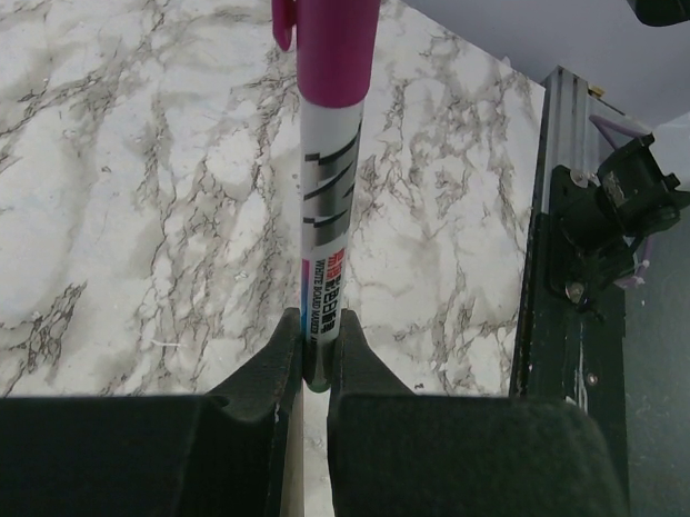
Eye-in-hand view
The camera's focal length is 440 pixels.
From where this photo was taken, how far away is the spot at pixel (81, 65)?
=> 402mm.
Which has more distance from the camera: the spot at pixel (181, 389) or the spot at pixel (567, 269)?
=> The spot at pixel (567, 269).
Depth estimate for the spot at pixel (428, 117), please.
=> 543mm.
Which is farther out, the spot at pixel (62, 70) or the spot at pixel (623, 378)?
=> The spot at pixel (623, 378).
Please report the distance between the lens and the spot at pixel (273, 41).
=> 502mm.
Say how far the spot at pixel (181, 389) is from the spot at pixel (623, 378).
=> 457mm.
